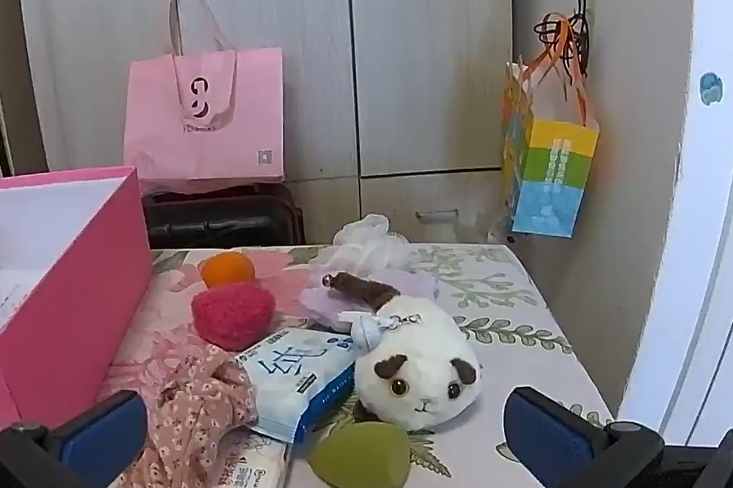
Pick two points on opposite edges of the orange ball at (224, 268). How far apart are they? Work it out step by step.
True size ≈ 4.8 cm
Edge pixels: (199, 273), (252, 264)
Size in pixels = √((252 − 199)² + (273 − 264)²) = 54 px
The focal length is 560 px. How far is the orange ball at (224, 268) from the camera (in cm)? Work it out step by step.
Distance = focal length × true size ÷ size in pixels = 560 × 4.8 ÷ 54 = 49.8 cm
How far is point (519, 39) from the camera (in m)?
1.07
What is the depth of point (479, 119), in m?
1.17
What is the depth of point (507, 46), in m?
1.09
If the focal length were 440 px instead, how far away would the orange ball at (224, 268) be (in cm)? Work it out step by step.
Distance = focal length × true size ÷ size in pixels = 440 × 4.8 ÷ 54 = 39.1 cm
